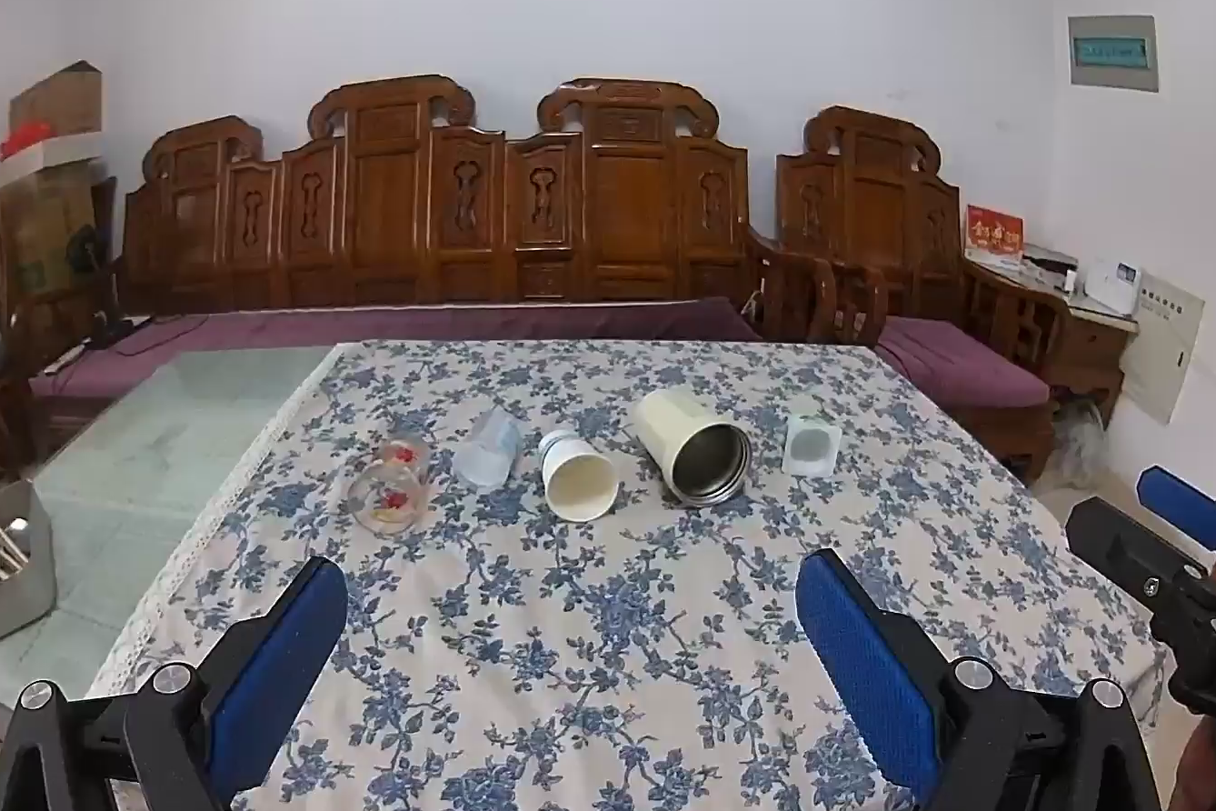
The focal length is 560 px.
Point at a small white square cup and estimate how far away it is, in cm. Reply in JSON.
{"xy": [809, 444], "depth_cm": 58.6}
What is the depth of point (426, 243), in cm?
152.6
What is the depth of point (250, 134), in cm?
142.6
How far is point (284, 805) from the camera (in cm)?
24.5
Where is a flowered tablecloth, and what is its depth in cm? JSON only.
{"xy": [573, 645], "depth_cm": 39.0}
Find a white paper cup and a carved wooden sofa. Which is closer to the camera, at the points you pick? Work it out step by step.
White paper cup: pixel (575, 475), depth ≈ 51.3 cm
Carved wooden sofa: pixel (428, 209), depth ≈ 150.8 cm
Depths: 51.3 < 150.8
Answer: white paper cup
